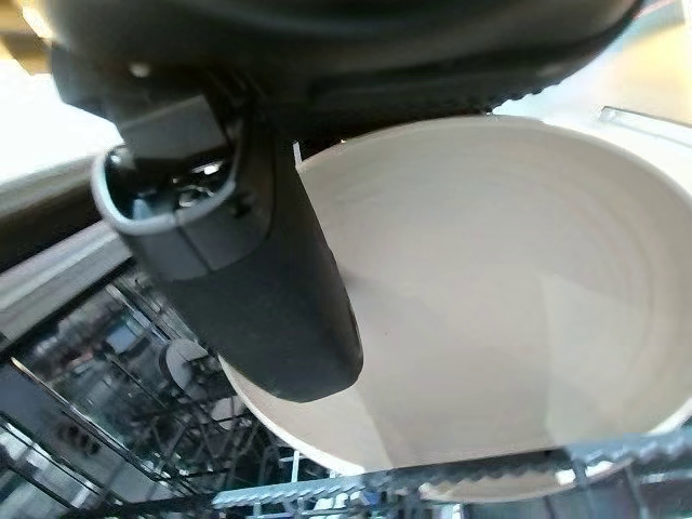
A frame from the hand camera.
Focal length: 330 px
**Estimate the distance from the camera to the point at (588, 155). Report lengths in inches. A rough figure will do.**
~4 inches.

**Of the two, the point at (521, 186) and the point at (436, 464), which is closest to the camera?**
The point at (521, 186).

**Is the point at (397, 355) nearer the camera than the point at (292, 355), or is it the reverse?**
The point at (292, 355).

**Can you tell if the point at (338, 252) is more than 9.5 inches away from the camera?**
No.

**Tell me how far into the scene the point at (481, 84) sits, measured from the camera. Report lengths in inches. A rough figure will do.**
~2 inches.

